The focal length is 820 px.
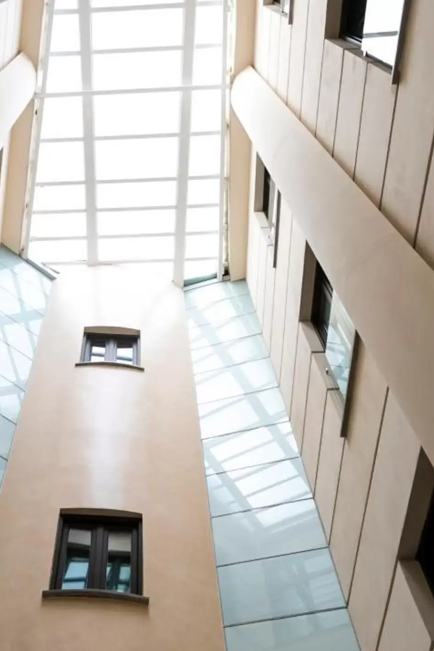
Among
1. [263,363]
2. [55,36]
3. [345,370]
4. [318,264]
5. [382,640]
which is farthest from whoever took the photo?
[55,36]

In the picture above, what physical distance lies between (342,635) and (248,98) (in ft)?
34.1

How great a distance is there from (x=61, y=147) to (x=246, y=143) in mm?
4702

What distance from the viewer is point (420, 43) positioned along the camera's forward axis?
7.47 metres

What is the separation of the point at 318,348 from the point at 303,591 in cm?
328

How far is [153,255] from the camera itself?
2297 centimetres

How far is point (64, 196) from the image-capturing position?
21.5m

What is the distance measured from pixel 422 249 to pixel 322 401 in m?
3.95

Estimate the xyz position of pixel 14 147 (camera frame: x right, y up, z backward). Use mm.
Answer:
(-4964, 4358, -19735)

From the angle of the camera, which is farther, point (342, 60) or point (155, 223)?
point (155, 223)

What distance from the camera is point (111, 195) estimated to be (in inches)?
853

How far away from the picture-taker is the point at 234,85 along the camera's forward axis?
18068mm

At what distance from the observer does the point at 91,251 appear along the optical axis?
22.7 m

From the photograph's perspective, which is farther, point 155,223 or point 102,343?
point 155,223

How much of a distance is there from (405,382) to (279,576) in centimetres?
606

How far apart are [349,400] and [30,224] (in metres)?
13.9

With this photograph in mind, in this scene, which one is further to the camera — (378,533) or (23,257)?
(23,257)

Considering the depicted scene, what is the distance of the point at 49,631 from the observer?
1062cm

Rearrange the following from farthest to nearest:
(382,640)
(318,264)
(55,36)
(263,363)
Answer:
(55,36)
(263,363)
(318,264)
(382,640)

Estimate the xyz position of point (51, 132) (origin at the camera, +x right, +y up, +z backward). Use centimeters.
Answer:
(-418, 487, -2038)

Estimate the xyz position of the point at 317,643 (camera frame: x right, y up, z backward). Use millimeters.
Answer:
(1227, -3953, -10294)

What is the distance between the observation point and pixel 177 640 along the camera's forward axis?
36.1 ft

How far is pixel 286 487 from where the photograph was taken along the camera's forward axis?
42.0ft
